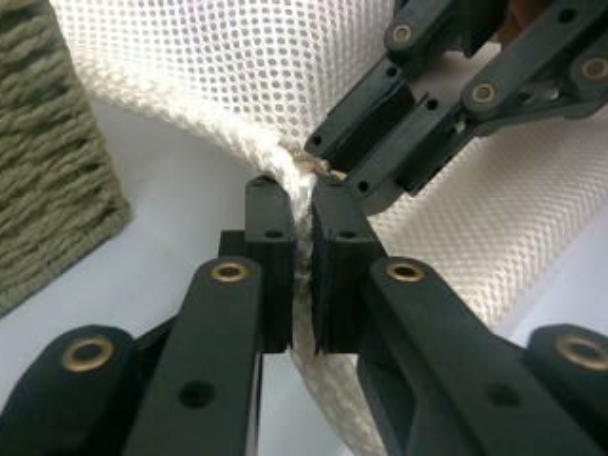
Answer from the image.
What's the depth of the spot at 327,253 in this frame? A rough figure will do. 8 centimeters
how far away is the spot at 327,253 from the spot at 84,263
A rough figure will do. 11 centimeters
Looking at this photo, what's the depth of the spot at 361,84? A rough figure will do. 11 centimeters
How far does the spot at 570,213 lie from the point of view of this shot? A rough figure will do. 17 centimeters
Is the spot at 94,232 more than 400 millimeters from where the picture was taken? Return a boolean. False
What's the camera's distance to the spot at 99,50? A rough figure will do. 12 centimeters
